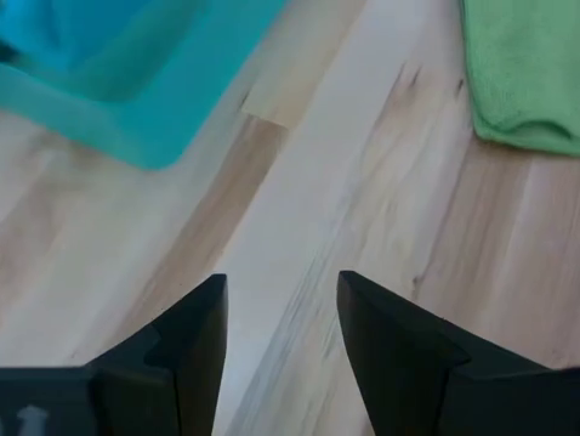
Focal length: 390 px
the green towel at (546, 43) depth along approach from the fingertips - 17.0 cm.
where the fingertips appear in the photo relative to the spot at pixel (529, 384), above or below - Above.
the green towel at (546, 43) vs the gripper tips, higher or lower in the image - Higher.
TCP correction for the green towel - 17.9 cm right, then 7.7 cm up.
